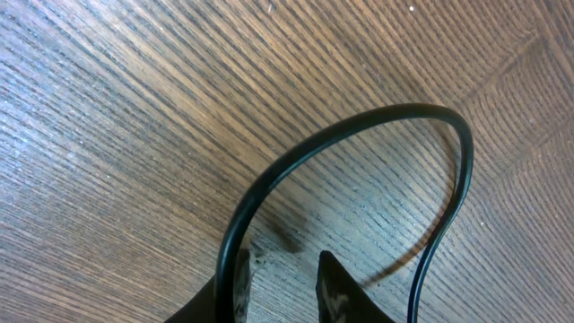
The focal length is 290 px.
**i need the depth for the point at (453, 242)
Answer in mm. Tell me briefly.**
The z-distance from the camera to the point at (453, 242) is 120mm.

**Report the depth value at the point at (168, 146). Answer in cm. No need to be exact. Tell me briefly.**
The range from the camera to the point at (168, 146) is 8cm.

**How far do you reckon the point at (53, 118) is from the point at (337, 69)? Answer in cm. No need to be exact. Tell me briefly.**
Between the point at (53, 118) and the point at (337, 69), the distance is 8cm.

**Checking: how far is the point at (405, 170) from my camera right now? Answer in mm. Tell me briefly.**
The range from the camera to the point at (405, 170) is 104mm.

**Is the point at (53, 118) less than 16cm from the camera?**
Yes

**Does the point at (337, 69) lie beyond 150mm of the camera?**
No

